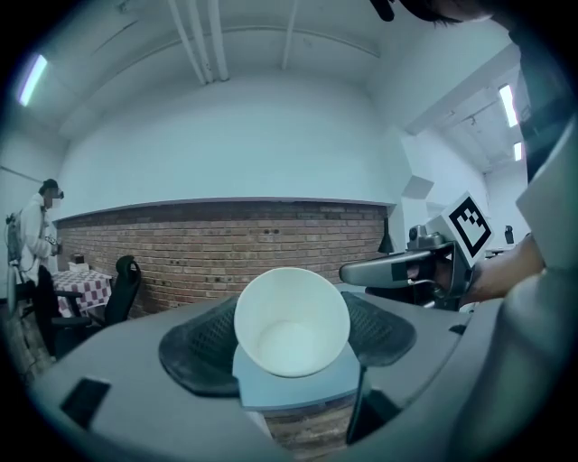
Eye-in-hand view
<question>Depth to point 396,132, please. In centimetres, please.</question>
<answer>90.7 centimetres</answer>
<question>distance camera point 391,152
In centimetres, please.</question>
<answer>100.5 centimetres</answer>
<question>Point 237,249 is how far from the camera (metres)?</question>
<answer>0.955 metres</answer>
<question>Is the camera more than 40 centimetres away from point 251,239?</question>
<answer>yes</answer>
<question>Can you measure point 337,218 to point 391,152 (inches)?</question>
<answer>33.2 inches</answer>
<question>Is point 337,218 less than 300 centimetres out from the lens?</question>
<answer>yes</answer>
